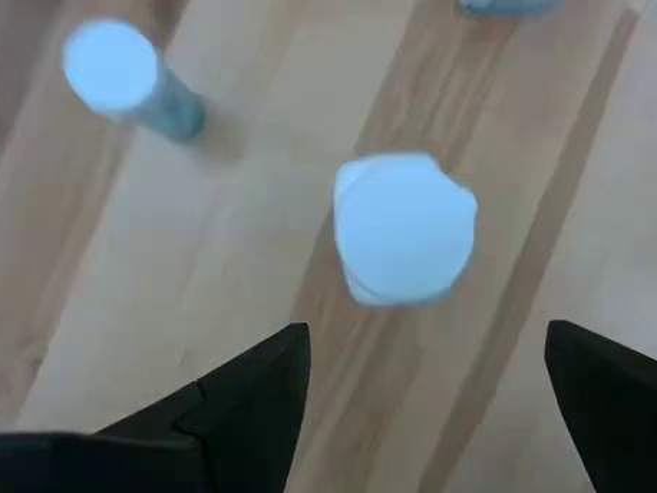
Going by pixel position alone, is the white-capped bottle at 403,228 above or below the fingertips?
above
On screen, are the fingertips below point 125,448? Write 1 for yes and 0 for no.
0
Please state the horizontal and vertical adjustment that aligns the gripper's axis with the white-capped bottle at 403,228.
5 millimeters to the left / 21 millimeters up
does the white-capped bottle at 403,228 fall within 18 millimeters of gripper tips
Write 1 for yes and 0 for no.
0
